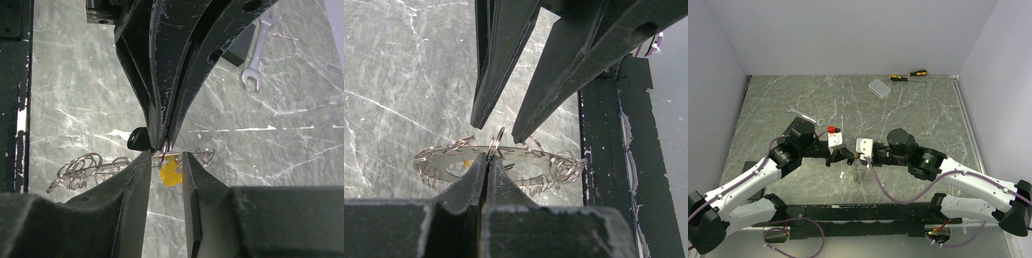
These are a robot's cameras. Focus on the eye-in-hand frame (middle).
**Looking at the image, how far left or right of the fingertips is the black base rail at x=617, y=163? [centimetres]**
right: 17.7 centimetres

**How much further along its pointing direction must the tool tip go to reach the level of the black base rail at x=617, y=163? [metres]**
0.101 metres

